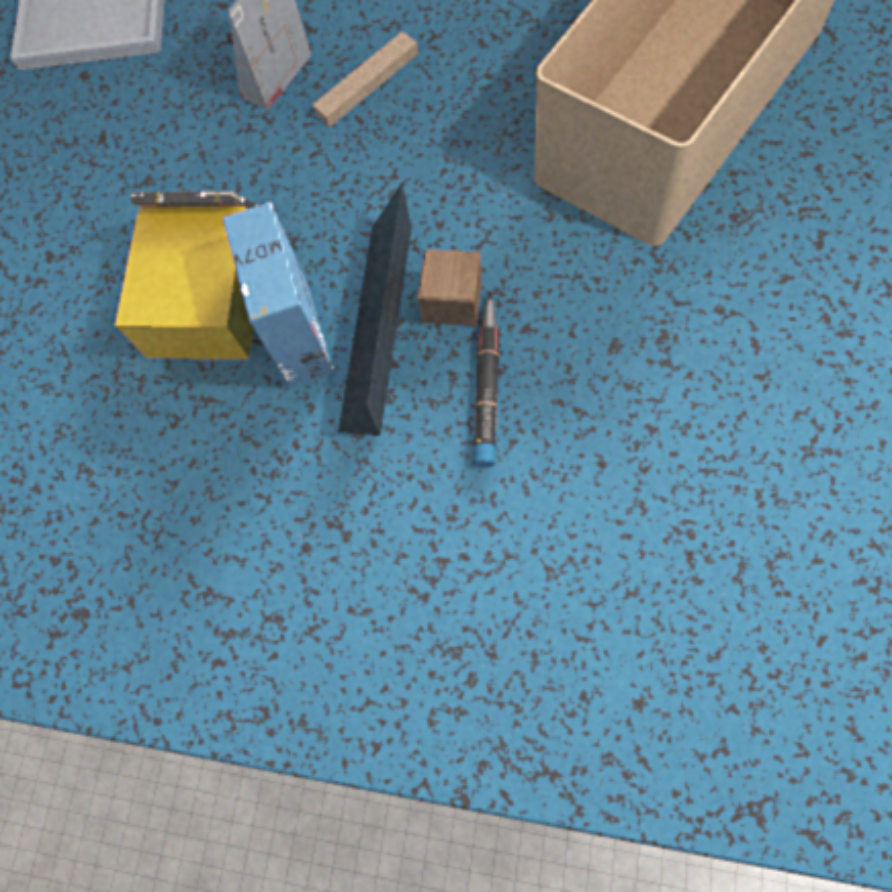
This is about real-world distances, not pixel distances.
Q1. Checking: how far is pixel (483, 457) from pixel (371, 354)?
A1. approx. 9.0 centimeters

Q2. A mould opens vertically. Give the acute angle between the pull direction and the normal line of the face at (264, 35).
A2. approx. 90 deg

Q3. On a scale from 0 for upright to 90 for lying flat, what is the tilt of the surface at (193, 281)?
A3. approx. 90 deg

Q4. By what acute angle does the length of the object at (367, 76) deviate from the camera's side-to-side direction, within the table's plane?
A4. approx. 43 deg

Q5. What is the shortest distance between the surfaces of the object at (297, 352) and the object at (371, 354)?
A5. approx. 0.9 centimeters

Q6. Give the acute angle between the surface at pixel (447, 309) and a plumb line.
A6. approx. 1 deg

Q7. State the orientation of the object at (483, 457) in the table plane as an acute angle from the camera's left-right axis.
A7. approx. 87 deg

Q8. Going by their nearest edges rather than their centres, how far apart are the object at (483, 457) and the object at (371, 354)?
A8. approx. 5.4 centimeters

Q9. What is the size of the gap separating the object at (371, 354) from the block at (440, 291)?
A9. approx. 1.7 centimeters

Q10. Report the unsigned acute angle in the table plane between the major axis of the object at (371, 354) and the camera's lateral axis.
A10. approx. 83 deg

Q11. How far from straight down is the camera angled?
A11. approx. 20 deg

